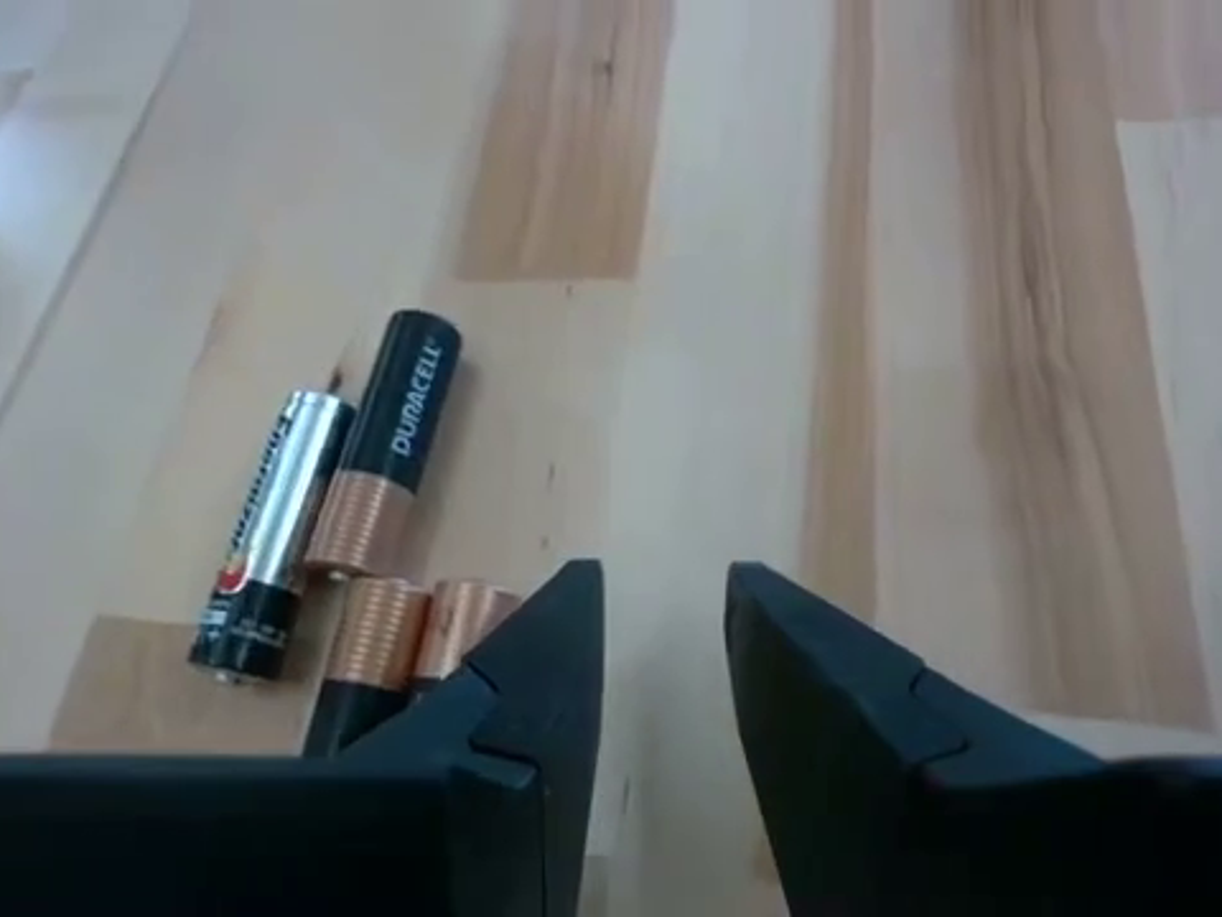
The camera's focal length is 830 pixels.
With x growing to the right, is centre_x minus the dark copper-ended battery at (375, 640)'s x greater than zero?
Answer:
Yes
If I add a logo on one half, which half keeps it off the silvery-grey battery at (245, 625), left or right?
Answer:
Right
